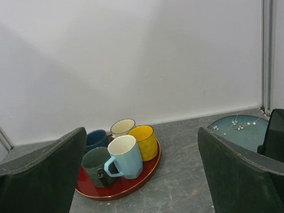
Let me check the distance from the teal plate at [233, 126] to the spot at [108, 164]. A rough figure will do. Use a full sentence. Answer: The distance separating the teal plate at [233, 126] and the spot at [108, 164] is roughly 42 centimeters.
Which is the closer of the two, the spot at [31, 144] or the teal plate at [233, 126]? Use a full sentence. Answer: The spot at [31, 144] and the teal plate at [233, 126] differ in depth, and the closer of them is the teal plate at [233, 126].
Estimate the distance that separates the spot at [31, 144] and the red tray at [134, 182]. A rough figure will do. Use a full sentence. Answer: A straight line from the spot at [31, 144] to the red tray at [134, 182] would be 64 centimeters long.
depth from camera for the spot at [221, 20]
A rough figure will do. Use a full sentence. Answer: The range from the camera to the spot at [221, 20] is 64 centimeters.
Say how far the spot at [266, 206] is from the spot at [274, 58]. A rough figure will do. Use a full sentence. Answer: Taking depth into account, the spot at [266, 206] and the spot at [274, 58] are 71 centimeters apart.
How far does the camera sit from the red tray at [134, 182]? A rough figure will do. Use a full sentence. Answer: From the viewpoint of this photo, the red tray at [134, 182] is 56 centimeters away.
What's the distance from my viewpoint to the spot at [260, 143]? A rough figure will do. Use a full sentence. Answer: The camera sees the spot at [260, 143] at a depth of 56 centimeters.
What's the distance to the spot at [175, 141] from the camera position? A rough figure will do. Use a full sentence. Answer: By my estimate, the spot at [175, 141] is 68 centimeters from the camera.
